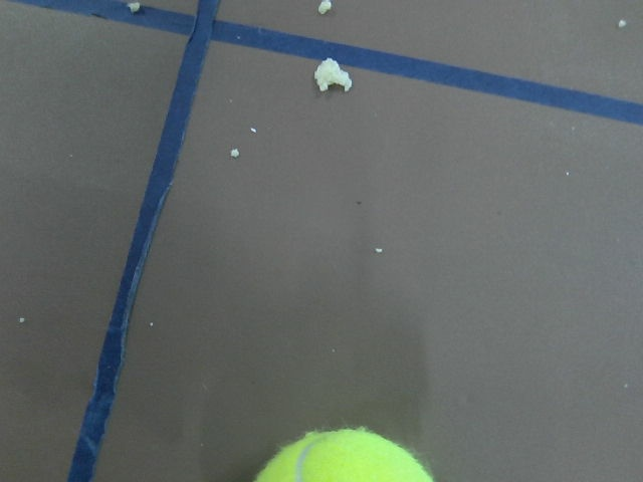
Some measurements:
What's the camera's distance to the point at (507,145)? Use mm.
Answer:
203
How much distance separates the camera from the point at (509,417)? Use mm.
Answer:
186
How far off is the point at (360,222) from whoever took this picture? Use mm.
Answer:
197
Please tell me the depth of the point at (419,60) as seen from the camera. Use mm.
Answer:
208
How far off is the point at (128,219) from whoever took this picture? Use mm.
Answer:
196
